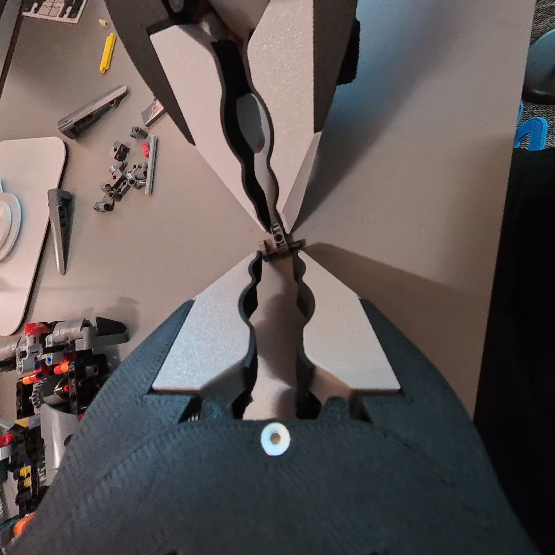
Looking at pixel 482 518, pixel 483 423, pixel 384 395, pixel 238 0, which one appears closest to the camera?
pixel 482 518

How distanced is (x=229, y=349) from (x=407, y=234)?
0.119 m

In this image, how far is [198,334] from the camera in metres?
0.079

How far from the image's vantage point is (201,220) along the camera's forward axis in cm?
18.6

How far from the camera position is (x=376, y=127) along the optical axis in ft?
0.486

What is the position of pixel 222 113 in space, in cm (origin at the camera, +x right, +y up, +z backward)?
(-2.5, 7.4, -10.5)

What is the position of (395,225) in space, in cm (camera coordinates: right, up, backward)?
(7.0, 3.1, -13.7)

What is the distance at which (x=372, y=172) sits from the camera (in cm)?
14.6

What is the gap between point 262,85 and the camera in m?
0.094

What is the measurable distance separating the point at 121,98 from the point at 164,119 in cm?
7.1

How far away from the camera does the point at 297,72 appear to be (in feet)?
0.289

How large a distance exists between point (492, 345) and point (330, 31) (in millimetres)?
152

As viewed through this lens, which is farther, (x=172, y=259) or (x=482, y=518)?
(x=172, y=259)

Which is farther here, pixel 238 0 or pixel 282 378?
pixel 282 378

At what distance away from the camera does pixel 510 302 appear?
116mm

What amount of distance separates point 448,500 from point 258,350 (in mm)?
123

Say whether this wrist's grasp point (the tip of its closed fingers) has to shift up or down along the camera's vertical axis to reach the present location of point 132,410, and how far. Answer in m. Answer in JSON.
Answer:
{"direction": "down", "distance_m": 0.049}

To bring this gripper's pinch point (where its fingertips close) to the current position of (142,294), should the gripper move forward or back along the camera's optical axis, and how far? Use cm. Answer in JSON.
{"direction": "forward", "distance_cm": 4.5}

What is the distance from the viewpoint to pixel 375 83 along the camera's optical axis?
0.152m

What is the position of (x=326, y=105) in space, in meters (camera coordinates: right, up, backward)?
(0.020, 0.069, -0.094)

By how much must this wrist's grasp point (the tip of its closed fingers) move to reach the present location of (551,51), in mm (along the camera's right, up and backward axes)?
(843, 679, -565)

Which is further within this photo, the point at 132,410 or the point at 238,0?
the point at 238,0

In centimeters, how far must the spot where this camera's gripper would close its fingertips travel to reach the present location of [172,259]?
9.5

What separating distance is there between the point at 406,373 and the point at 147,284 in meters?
0.197

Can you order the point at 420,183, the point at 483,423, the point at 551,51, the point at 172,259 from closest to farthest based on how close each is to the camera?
the point at 483,423
the point at 420,183
the point at 172,259
the point at 551,51

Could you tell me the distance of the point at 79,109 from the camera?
245mm

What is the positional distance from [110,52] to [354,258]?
343 millimetres
